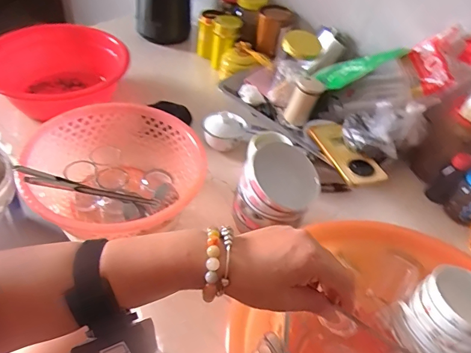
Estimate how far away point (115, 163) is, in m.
0.617
